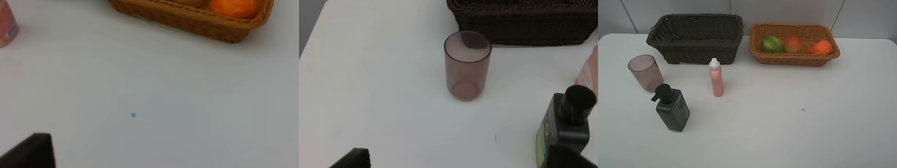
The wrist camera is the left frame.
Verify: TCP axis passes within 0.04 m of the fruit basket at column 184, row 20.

no

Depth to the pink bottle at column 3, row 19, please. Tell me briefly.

Maybe 0.478 m.

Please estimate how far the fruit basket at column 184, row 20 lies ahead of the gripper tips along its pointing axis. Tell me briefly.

0.404 m forward.

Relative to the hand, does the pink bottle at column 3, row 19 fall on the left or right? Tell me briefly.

My answer: left.

